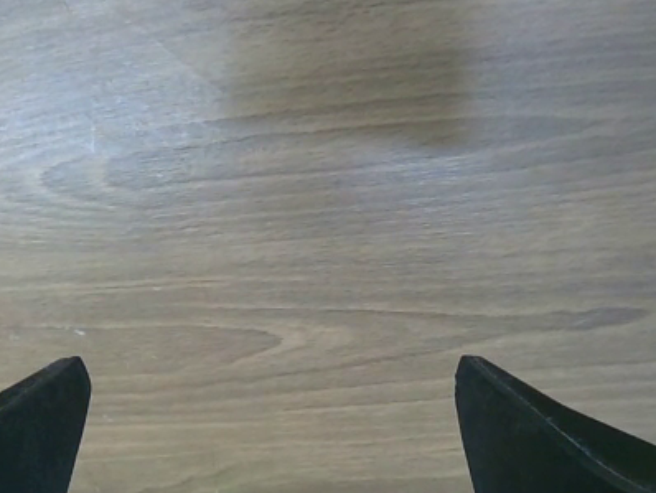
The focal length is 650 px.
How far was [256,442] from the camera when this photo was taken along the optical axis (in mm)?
285

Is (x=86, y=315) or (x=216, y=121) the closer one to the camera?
(x=216, y=121)

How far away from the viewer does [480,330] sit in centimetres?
24.7

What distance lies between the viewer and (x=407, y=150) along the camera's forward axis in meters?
0.21

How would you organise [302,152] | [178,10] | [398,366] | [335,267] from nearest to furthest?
[178,10]
[302,152]
[335,267]
[398,366]

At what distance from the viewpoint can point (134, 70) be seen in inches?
7.95

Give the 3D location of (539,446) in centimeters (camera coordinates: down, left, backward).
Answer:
(3.0, -3.2, -9.8)

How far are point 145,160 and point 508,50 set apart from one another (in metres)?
0.12

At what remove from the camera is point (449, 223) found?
0.22 metres

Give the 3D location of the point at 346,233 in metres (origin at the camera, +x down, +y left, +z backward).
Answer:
(-0.004, -0.006, -0.228)

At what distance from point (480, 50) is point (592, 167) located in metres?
0.05

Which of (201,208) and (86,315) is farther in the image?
(86,315)

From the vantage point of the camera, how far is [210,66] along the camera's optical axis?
0.659 ft

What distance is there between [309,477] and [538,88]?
0.640 feet

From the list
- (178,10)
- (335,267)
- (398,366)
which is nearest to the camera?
(178,10)

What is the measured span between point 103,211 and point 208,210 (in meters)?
0.04

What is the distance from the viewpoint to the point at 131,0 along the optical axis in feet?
0.63

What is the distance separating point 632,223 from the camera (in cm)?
22.1

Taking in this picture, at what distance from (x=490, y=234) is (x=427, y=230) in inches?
0.84

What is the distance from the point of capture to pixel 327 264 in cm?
23.5

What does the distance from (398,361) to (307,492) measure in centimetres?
9.1

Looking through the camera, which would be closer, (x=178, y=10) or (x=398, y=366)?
(x=178, y=10)

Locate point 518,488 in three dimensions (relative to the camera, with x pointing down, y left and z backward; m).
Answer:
(0.040, -0.032, -0.107)
